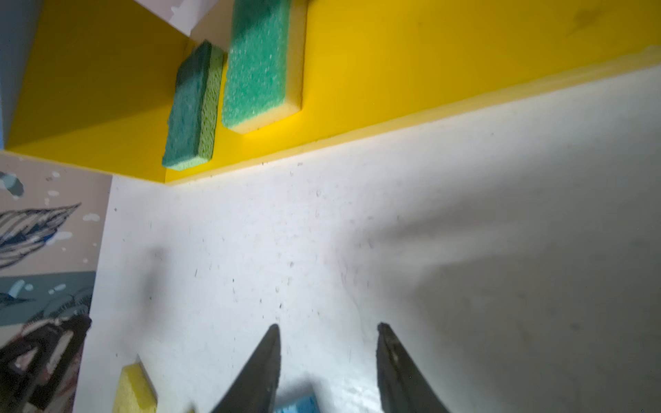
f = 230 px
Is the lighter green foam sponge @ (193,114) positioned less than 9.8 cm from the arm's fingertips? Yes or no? No
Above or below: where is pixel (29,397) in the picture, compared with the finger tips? In the picture, pixel (29,397) is below the finger tips.
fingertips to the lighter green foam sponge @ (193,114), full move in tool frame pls It's 0.132 m left, 0.061 m up and 0.172 m forward in the gripper's frame.
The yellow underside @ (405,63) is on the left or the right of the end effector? Easy: right.
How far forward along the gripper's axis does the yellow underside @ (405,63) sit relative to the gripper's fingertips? 0.075 m forward.
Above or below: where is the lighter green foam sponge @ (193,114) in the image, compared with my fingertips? In the image, the lighter green foam sponge @ (193,114) is above the fingertips.
